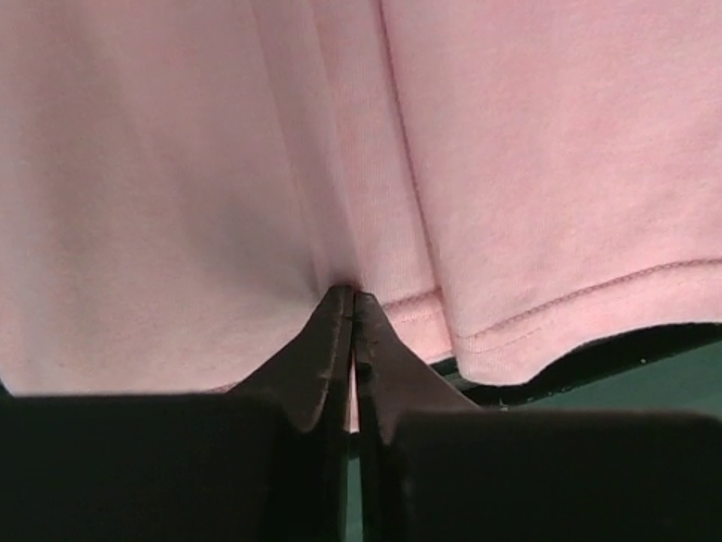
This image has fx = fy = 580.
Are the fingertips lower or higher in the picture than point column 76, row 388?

higher

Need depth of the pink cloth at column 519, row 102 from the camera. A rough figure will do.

124 millimeters

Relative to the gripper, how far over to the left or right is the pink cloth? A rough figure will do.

right 35 millimeters

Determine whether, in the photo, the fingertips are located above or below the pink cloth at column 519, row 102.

below

